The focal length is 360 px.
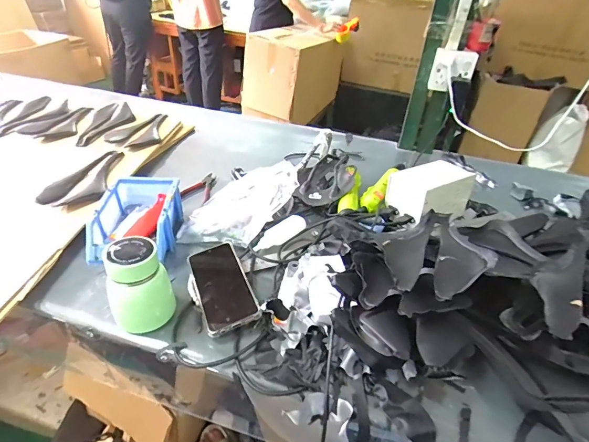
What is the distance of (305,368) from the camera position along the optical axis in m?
0.476

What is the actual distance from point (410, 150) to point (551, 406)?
2.374 feet

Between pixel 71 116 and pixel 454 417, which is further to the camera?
pixel 71 116

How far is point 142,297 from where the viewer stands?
0.497 m

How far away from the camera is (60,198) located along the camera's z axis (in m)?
0.742

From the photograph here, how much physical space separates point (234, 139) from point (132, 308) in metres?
0.623

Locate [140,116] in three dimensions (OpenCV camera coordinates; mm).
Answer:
(-449, -306, 1060)

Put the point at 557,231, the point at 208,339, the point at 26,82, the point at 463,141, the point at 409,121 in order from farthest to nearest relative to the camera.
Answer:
the point at 463,141 > the point at 26,82 > the point at 409,121 > the point at 557,231 > the point at 208,339

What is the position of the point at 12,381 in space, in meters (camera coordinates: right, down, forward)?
(-0.887, 0.504, 1.140)

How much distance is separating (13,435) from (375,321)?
1366 millimetres

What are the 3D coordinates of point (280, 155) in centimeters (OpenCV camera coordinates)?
(-3.6, -17.0, 94.2)

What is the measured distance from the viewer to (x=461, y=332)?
47.6 cm

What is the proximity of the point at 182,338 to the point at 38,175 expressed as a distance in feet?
1.843

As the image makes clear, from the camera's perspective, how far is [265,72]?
6.289 ft

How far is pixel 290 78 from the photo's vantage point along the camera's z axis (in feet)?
6.033

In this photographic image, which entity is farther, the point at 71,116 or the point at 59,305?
the point at 71,116

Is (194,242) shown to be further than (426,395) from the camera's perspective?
Yes

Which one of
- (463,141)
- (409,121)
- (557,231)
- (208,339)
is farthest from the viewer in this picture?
(463,141)

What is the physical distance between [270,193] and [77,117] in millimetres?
714

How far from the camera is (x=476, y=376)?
0.491 metres

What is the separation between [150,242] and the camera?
48.7cm

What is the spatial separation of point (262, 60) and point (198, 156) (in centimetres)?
112.4

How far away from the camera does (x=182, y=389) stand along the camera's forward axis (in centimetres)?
79.2
